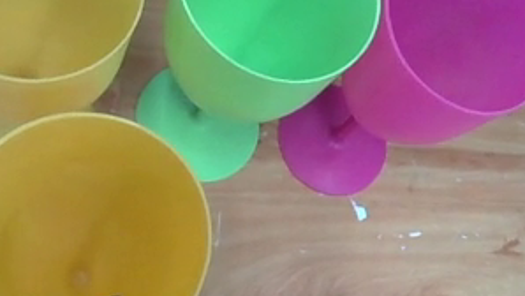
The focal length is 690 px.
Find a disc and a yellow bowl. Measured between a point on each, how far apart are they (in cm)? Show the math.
Disc: at (217, 147), depth: about 41.8 cm
Yellow bowl: at (83, 210), depth: about 29.6 cm
Offset across the image: about 5.8 cm
Depth offset = 41.8 - 29.6 = 12.2 cm
Total distance = sqrt(offset across the image^2 + depth offset^2) = sqrt(5.8^2 + 12.2^2) = 13.5 cm
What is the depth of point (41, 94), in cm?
23.7
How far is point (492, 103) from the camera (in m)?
0.33
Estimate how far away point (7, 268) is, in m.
0.28
